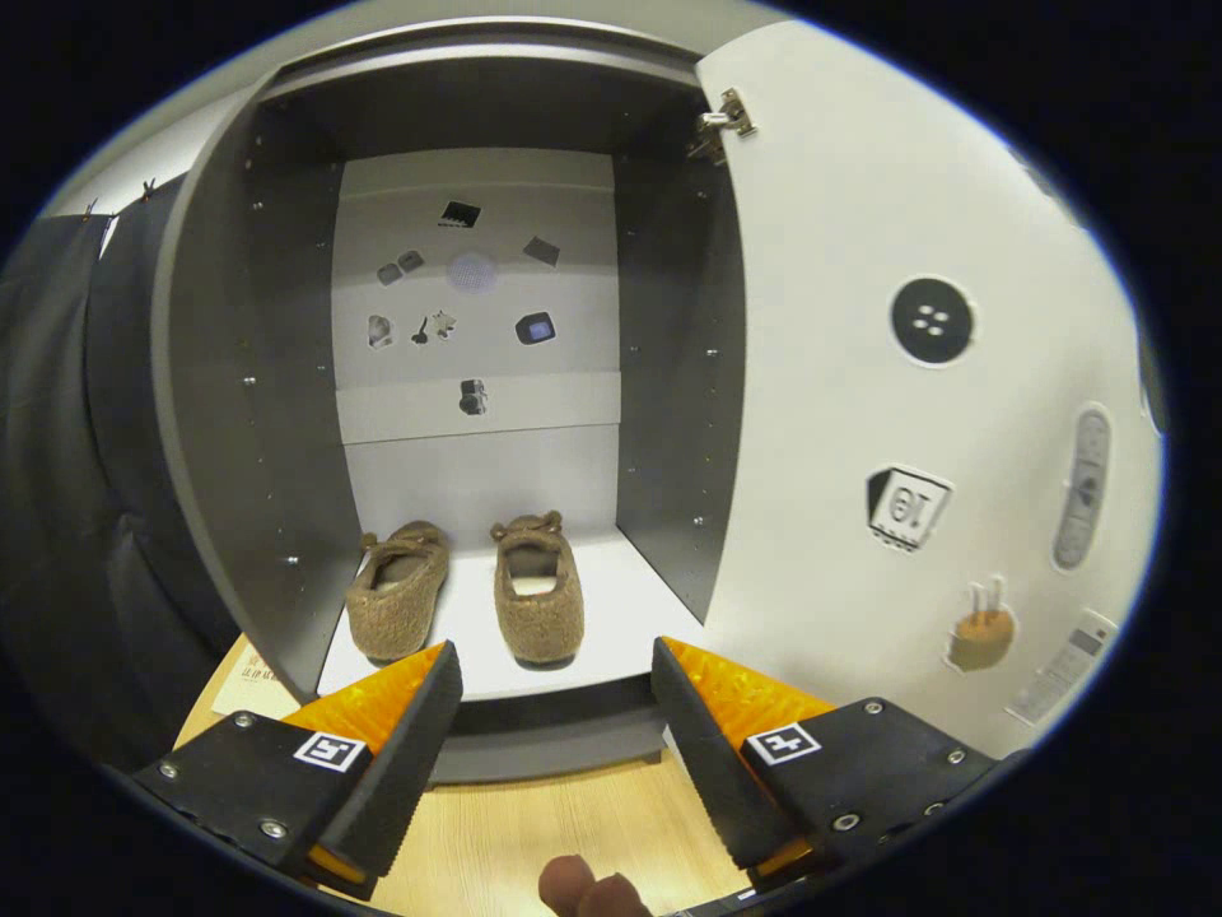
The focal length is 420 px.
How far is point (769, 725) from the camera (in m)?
0.078
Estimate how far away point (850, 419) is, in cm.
16.9
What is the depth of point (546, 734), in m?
0.391
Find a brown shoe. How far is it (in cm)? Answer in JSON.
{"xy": [536, 575], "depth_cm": 38.7}
